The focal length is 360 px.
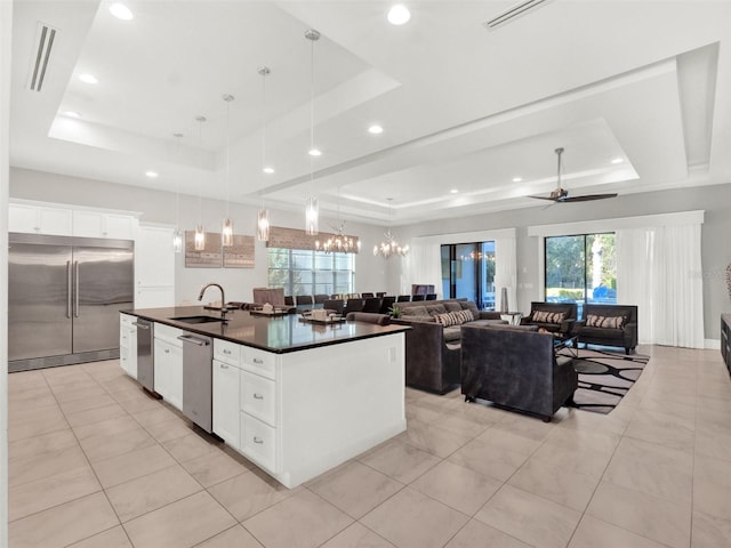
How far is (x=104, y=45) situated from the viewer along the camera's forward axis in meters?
3.15

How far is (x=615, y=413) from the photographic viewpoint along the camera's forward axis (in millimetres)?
3607

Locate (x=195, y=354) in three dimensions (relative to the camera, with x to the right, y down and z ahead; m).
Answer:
(-1.45, 0.69, 3.12)

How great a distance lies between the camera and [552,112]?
3.66m

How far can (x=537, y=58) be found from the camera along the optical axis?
279 cm

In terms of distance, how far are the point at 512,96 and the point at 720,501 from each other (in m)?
3.33

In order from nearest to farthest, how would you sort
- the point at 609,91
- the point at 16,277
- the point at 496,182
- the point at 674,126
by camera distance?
the point at 609,91
the point at 674,126
the point at 16,277
the point at 496,182

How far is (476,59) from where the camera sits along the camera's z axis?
9.28ft

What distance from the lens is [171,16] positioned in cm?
279

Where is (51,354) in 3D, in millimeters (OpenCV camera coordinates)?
(-4623, 1187, 5371)

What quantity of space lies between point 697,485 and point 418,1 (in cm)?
358

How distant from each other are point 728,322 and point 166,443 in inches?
272

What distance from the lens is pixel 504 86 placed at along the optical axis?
3.20m

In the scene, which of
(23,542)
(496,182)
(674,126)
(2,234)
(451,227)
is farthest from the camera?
(451,227)

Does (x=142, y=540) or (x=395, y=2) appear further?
(x=395, y=2)

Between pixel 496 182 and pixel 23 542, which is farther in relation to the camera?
pixel 496 182

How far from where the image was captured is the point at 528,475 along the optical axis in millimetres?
2488

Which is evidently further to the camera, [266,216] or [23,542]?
[266,216]

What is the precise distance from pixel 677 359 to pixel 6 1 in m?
7.97

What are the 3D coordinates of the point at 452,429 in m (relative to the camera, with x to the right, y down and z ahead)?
(0.77, 1.38, 3.22)

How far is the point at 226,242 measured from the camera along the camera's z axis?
392cm

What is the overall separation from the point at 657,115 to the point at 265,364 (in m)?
4.48

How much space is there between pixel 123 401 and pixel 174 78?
11.3ft
